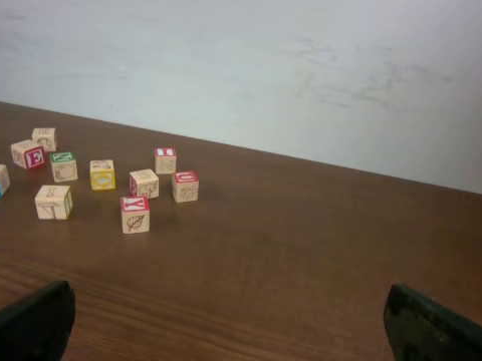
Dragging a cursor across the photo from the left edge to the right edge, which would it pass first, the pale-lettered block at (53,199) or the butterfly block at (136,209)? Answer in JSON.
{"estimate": "the pale-lettered block"}
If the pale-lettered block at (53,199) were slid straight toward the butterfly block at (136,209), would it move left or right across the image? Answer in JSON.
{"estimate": "right"}
